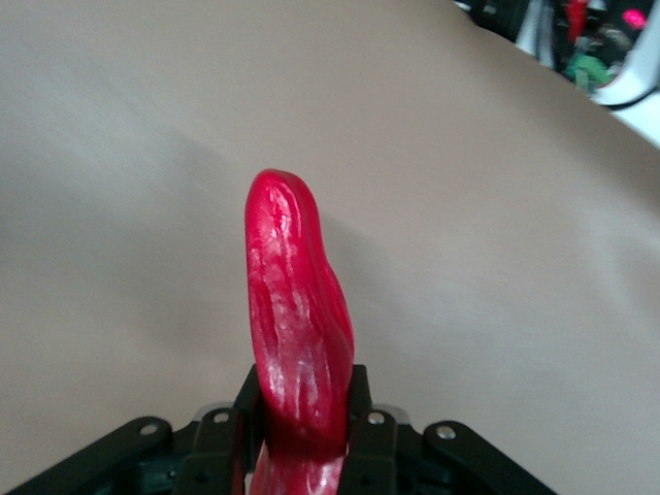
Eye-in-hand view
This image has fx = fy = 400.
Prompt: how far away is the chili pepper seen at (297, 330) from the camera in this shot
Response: 13.0 centimeters

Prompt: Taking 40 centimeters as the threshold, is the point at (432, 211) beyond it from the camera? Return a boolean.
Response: False

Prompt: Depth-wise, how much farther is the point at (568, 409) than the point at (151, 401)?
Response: 5.3 centimeters

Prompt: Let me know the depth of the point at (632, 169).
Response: 30.1 centimeters

